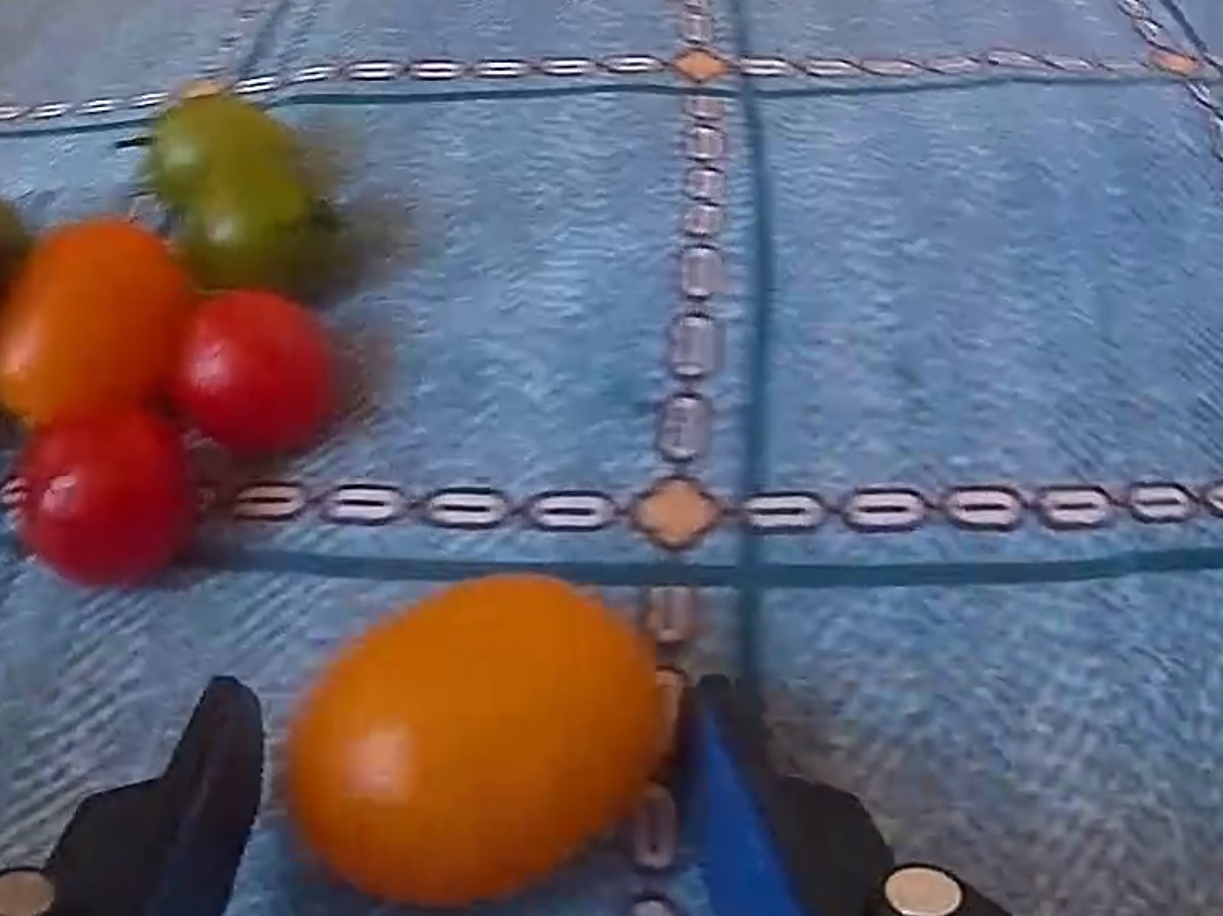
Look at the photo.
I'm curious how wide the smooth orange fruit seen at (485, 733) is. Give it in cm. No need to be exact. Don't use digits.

four centimetres

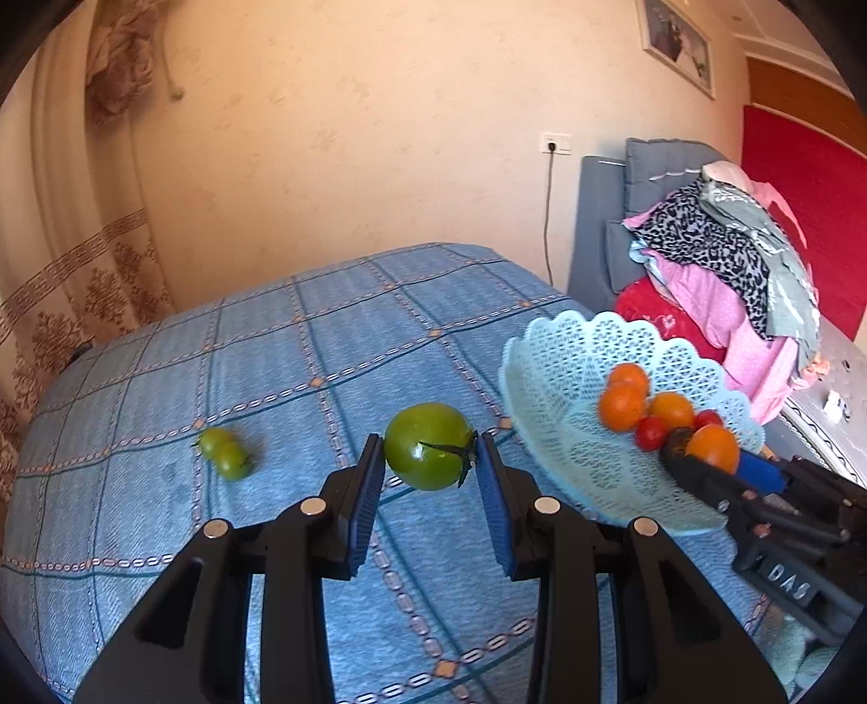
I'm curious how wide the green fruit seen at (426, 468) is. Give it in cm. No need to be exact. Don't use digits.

three centimetres

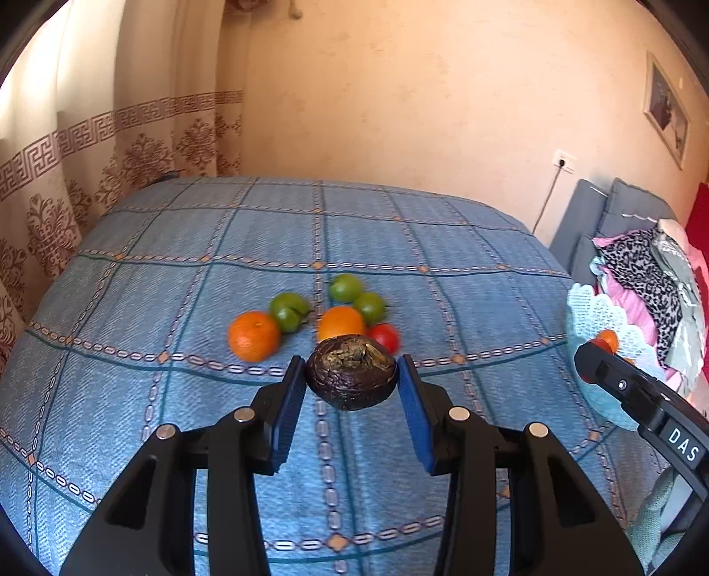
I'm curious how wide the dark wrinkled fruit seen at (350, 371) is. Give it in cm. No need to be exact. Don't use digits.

four centimetres

